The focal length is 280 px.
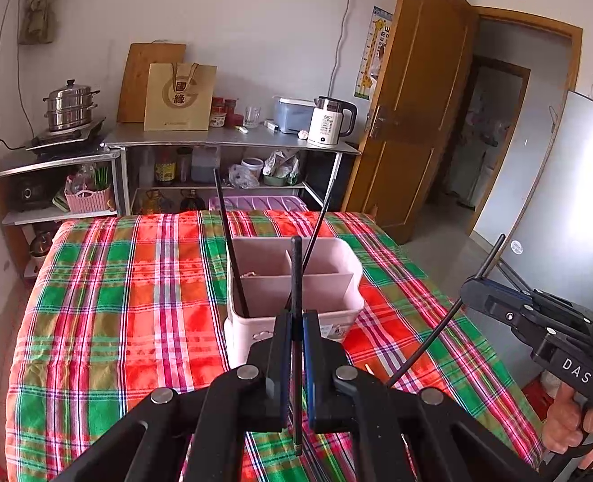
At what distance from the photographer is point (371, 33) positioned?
1.38 meters

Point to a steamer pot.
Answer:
(70, 104)

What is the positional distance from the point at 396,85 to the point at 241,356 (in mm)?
1424

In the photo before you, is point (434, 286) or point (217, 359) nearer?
point (217, 359)

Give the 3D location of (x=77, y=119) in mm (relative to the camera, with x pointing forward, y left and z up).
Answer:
(837, 956, 534)

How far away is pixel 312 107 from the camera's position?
132.4 centimetres

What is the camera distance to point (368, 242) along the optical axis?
2.068 ft

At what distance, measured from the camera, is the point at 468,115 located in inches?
108.98

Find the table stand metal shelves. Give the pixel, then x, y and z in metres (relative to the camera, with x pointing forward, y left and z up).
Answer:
(230, 140), at (1.097, 0.281, 0.427)

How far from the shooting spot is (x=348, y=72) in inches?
59.14

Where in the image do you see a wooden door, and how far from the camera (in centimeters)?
(415, 110), 135.9 centimeters

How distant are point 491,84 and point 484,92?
0.18m

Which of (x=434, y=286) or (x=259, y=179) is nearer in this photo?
(x=434, y=286)

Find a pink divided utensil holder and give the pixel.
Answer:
(349, 298)

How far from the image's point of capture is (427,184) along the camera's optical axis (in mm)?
1844

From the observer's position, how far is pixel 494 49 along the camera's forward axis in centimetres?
186.1

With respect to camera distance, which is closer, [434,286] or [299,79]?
[434,286]

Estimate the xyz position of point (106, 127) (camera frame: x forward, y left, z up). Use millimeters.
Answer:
(1118, 1005, 607)

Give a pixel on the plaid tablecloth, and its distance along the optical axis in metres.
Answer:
[121, 314], 0.331 metres

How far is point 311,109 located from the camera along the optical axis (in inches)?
52.26

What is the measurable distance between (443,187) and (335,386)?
3774mm

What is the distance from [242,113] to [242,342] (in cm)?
144.0

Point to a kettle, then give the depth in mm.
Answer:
(328, 123), 1193 mm
